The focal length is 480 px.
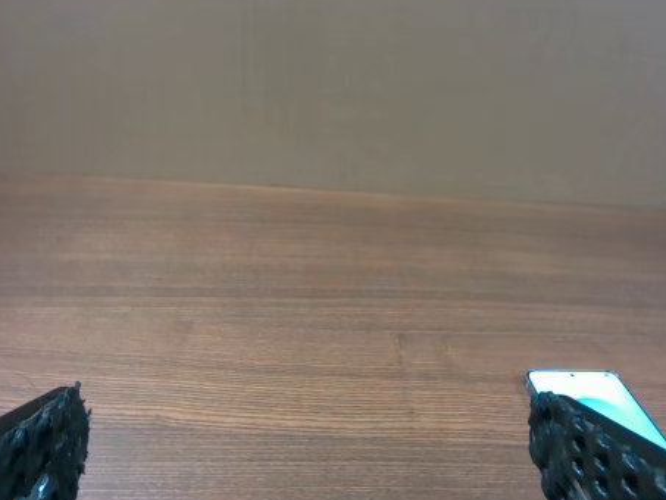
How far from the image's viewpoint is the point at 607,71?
0.56 m

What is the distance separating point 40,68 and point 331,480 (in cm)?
55.1

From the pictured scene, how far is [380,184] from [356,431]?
0.39 m

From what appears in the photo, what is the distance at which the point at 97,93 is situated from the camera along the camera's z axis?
555mm

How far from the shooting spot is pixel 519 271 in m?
0.49

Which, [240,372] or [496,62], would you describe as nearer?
[240,372]

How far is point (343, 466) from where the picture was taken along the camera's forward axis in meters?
0.28

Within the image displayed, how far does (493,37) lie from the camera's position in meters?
0.54

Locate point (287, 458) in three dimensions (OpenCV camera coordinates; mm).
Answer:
(-27, 123, 280)

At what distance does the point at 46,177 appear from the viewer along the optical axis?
59.2 cm

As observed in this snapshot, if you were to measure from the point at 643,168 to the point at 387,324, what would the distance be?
461 mm

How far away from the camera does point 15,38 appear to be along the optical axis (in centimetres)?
52.1

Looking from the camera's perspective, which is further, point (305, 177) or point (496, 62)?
point (305, 177)

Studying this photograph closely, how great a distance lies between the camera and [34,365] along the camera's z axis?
12.78 inches

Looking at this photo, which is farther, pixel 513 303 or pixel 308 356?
pixel 513 303

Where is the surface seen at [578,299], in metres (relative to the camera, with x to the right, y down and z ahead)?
(0.230, 0.046, 0.451)

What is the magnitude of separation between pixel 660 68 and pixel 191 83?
0.55m
